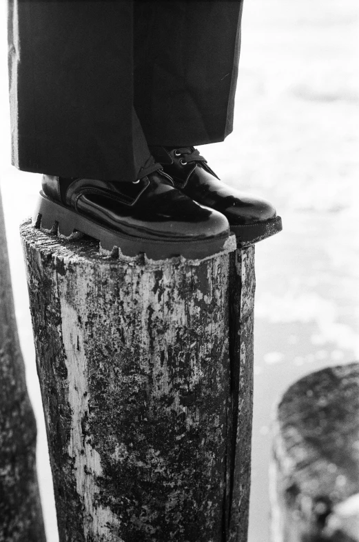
what length is the shoe sole at <120, 240>
Tell me briefly.
It measures roughly 270 mm.
Guess the length of the pair of black shoes. Tell me briefly.
It's 334 mm long.
Measure the width of the wooden post at <145, 390> from the image. Tell me briefly.
About 276 mm across.
